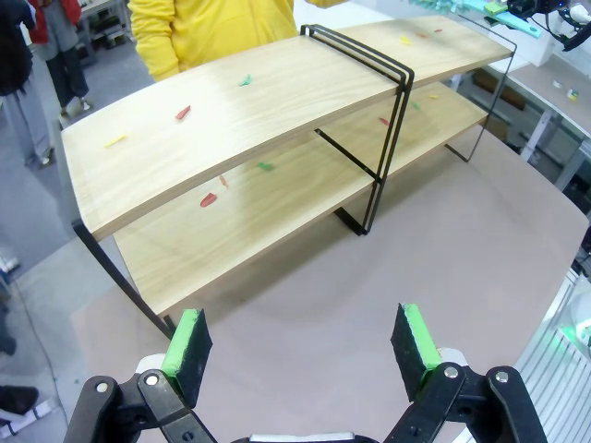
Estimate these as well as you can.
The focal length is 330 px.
[request] Is the spot at (69, 403) further back in the scene than the spot at (535, 116)?
(A) Yes
(B) No
[reply] (B) No
[request] Would you say the spot at (260, 227) lies more than 90 centimeters from where the camera is?
(A) No
(B) Yes
[reply] (A) No
[request] The spot at (214, 292) nearer to the lens than the spot at (257, 89)?
(A) No
(B) Yes
[reply] (A) No
[request] Is the spot at (329, 251) nearer to the camera than the spot at (253, 245), or the other way round?
(A) the spot at (253, 245)
(B) the spot at (329, 251)
[reply] (A) the spot at (253, 245)
[request] Straight-line distance, the spot at (253, 245) to the spot at (257, 89)?
(A) 38 centimeters
(B) 21 centimeters
(C) 68 centimeters
[reply] (B) 21 centimeters
[request] From the spot at (329, 251), how far is the spot at (214, 292)?
(A) 11 centimeters
(B) 23 centimeters
[reply] (B) 23 centimeters
